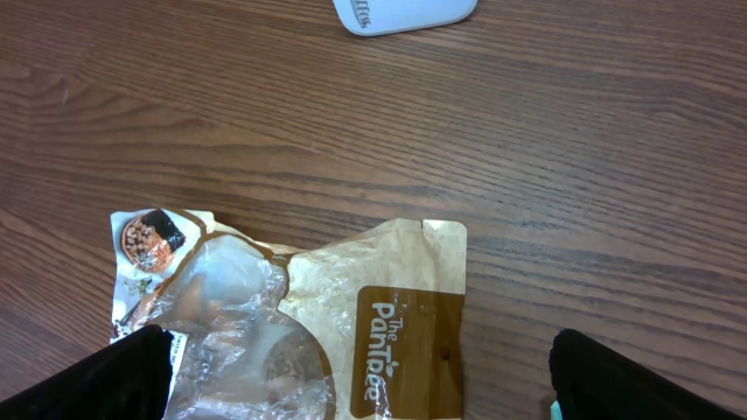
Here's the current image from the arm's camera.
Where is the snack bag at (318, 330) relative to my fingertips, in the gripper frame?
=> Left by 29 millimeters / down by 76 millimeters / forward by 89 millimeters.
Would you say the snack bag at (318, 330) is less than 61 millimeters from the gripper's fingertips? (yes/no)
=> No.
